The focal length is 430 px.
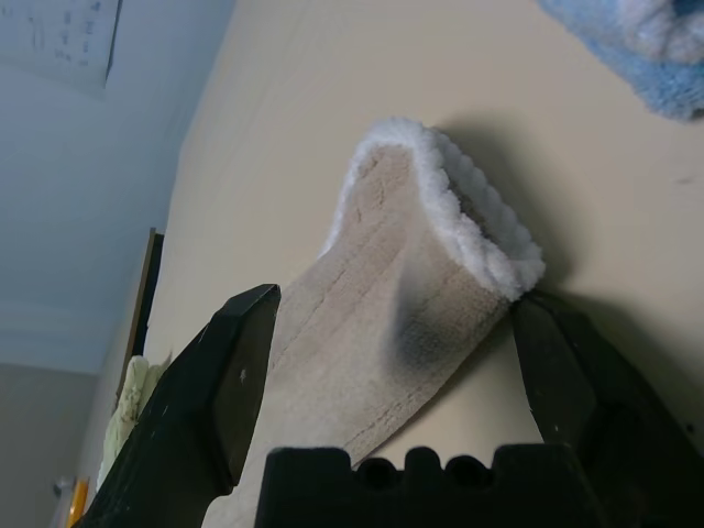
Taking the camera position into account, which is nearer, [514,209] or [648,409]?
[648,409]

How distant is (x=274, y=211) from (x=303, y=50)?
0.163 m

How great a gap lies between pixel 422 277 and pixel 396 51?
147 mm

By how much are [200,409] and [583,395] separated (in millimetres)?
70

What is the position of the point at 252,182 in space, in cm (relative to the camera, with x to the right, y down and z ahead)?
(-9.4, -7.8, 43.5)

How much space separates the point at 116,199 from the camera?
1.687 meters

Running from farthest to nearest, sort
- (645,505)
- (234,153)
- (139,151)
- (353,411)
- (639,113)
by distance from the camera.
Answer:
(139,151) > (234,153) > (353,411) > (639,113) > (645,505)

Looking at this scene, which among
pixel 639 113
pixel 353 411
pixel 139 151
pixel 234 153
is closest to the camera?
pixel 639 113

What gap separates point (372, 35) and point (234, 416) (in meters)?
0.243

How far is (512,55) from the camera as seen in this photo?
149 mm

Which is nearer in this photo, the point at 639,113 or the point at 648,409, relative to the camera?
the point at 648,409

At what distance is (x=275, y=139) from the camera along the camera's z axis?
0.397m

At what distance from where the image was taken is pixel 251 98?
566mm

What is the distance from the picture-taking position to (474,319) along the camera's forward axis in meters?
0.122

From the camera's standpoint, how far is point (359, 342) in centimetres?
16.3

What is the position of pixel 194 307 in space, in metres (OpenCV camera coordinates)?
(-0.188, 0.059, 0.535)

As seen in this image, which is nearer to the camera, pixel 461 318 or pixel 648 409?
pixel 648 409

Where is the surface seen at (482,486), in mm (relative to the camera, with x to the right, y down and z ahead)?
(20, 33, 62)

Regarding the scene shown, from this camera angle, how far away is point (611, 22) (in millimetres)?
89

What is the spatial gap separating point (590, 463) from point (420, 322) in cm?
6.1

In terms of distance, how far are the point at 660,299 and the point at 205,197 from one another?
69.0cm

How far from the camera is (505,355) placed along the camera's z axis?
0.398 feet

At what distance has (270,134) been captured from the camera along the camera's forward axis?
0.424m
